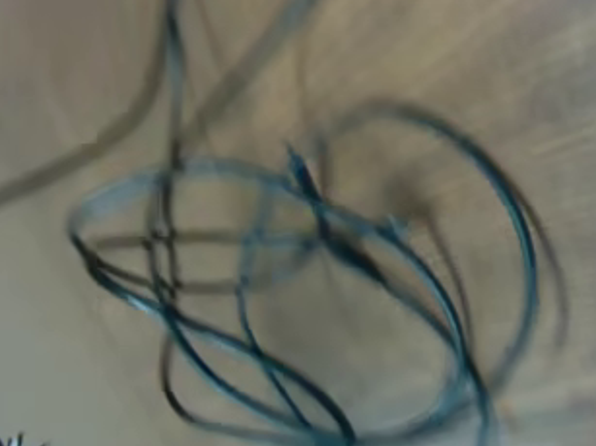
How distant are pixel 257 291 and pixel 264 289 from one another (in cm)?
1.3

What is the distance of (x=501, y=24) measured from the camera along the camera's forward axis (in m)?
0.192

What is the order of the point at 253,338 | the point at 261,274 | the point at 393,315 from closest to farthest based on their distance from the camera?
the point at 393,315 → the point at 261,274 → the point at 253,338

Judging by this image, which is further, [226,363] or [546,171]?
[226,363]

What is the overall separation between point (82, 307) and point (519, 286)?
0.905 meters

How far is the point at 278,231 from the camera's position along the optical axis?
1.222ft

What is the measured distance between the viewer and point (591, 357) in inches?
8.33

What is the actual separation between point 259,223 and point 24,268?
0.734m

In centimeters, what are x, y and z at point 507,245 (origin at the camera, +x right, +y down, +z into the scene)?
(7.6, 0.8, 22.4)

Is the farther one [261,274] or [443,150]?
[261,274]

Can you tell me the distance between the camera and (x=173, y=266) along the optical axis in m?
0.572

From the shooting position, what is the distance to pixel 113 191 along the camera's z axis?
638mm

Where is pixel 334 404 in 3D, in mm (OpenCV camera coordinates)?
(24, 118, 404)

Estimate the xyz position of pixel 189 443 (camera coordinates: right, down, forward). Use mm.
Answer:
(-143, 294, 842)

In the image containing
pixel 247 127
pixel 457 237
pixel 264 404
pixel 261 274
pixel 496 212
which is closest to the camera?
pixel 496 212

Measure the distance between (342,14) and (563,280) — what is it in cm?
13.2

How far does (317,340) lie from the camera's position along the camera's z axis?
0.387 m

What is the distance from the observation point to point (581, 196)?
0.191 metres

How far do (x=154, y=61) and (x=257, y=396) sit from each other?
277 mm

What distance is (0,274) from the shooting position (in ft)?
3.236

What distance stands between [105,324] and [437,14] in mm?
887

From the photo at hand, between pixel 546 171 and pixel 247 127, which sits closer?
pixel 546 171

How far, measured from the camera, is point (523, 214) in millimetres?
213
